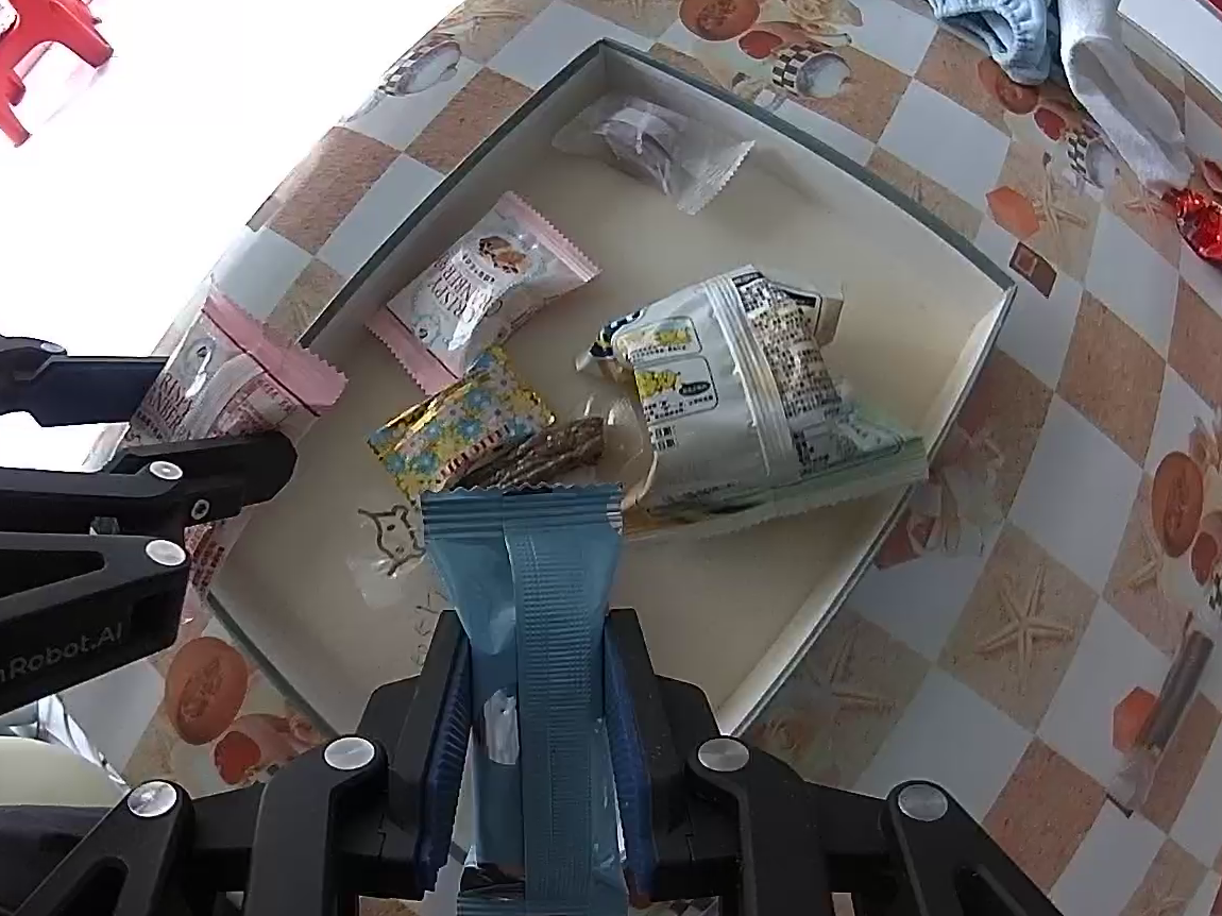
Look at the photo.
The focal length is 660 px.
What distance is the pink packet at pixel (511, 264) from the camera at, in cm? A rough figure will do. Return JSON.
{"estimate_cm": 24}
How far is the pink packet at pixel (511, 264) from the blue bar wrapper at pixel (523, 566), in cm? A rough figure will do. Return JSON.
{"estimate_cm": 16}
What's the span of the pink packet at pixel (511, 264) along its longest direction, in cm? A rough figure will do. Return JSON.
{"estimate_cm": 8}
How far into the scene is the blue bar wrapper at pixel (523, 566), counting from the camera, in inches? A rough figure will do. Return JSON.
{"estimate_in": 5}
